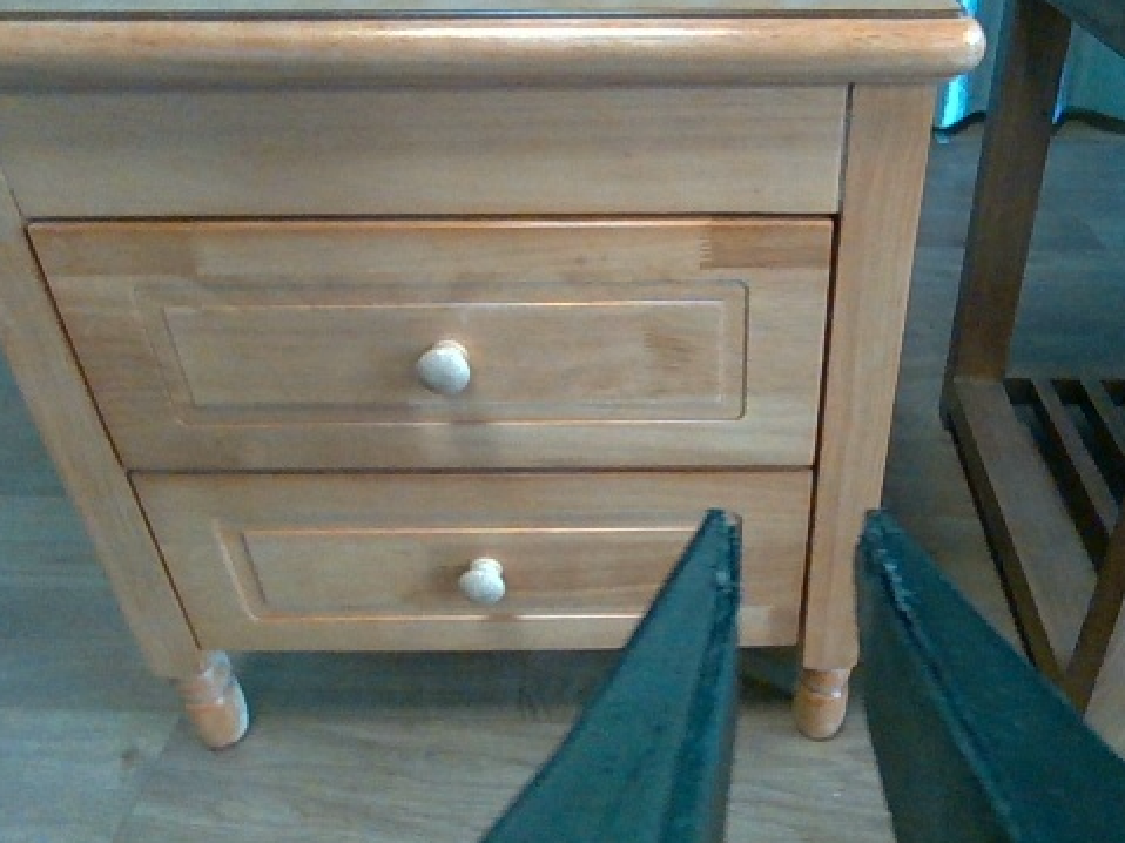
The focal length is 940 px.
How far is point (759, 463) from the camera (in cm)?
50.5
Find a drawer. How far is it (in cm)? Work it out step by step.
Location: (651, 344)
Opposite edges: (76, 346), (823, 342)
Span in pixels = √((823 - 76)² + (346 - 342)²) = 747 px
Real span ≈ 36.9 cm
Distance = focal length · real span / span in pixels = 940 · 36.9 / 747 = 46.4 cm
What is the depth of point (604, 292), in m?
0.447
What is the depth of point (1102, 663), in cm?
56.1
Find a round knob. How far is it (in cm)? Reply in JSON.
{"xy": [442, 369], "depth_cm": 44.5}
